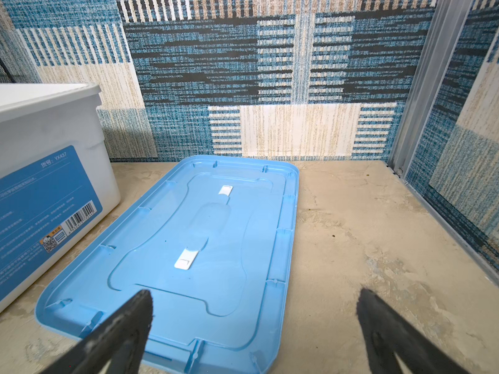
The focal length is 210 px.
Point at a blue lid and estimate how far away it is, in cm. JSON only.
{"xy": [218, 209], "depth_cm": 32.8}
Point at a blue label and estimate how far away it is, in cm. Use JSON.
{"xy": [24, 214], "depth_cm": 22.1}
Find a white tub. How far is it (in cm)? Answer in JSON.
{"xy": [28, 127], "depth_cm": 21.3}
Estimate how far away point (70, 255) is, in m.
0.28
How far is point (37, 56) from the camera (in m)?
0.43
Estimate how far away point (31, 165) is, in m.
0.22
